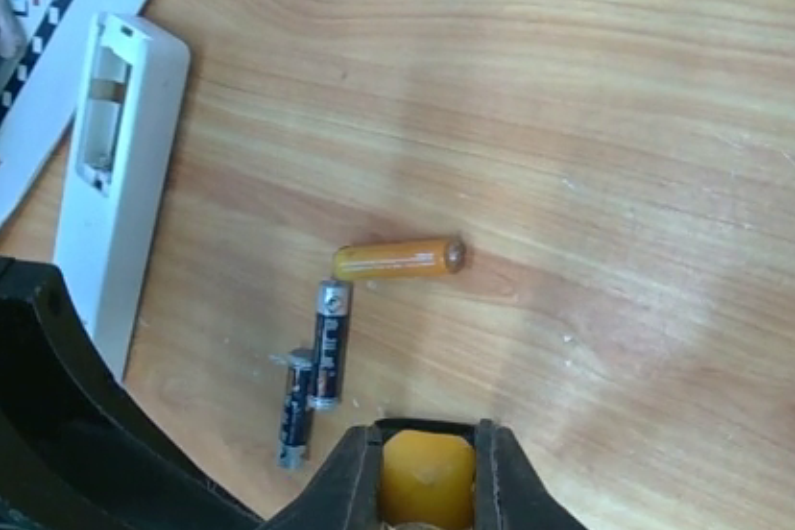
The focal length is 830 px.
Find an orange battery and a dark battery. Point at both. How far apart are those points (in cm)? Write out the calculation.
Orange battery: at (409, 258), depth: about 23.8 cm
Dark battery: at (331, 290), depth: about 26.1 cm
Gap across the image: about 2.6 cm
Depth gap = 26.1 - 23.8 = 2.3 cm
Distance = sqrt(gap across the image^2 + depth gap^2) = sqrt(2.6^2 + 2.3^2) = 3.5 cm
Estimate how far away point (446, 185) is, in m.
0.24
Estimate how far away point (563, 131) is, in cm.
21.3
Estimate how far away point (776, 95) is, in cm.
18.0
